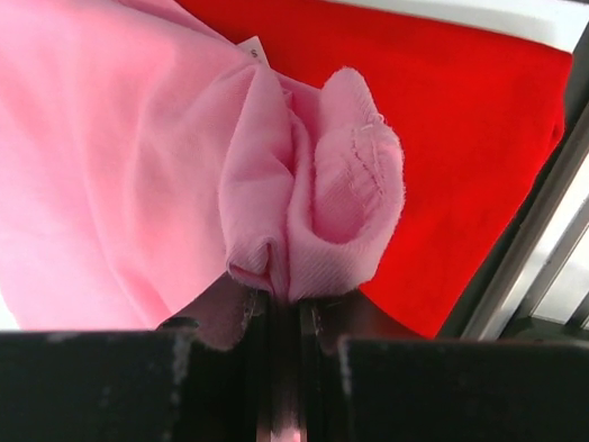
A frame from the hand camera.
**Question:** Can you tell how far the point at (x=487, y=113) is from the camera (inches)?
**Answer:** The distance between the lens and the point at (x=487, y=113) is 7.3 inches.

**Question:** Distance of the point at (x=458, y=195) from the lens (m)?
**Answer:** Seen from the camera, the point at (x=458, y=195) lies at a depth of 0.197 meters.

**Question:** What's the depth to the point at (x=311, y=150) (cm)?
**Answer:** In this image, the depth of the point at (x=311, y=150) is roughly 12.0 centimeters.

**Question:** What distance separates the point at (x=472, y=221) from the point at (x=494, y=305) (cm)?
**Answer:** The distance of the point at (x=472, y=221) from the point at (x=494, y=305) is about 7.3 centimeters.

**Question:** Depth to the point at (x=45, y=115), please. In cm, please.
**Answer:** Along the camera's viewing axis, the point at (x=45, y=115) is 20.8 centimeters out.

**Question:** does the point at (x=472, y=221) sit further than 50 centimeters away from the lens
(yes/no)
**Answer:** no

